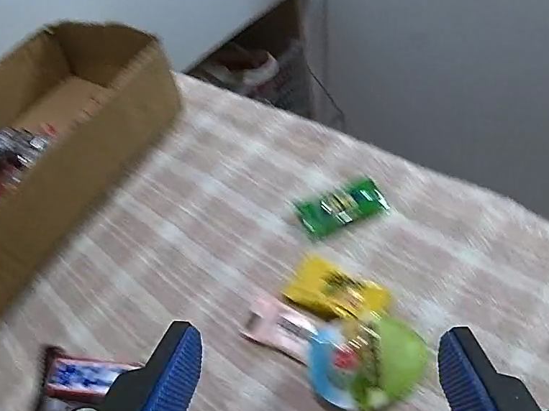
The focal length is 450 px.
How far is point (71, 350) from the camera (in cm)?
20.3
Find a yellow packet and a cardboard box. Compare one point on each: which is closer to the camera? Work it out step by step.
Yellow packet: at (321, 287), depth ≈ 20.6 cm
Cardboard box: at (82, 80), depth ≈ 34.3 cm
Comparison: 20.6 < 34.3
Closer: yellow packet
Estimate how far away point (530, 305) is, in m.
0.20
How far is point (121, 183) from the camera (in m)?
0.27
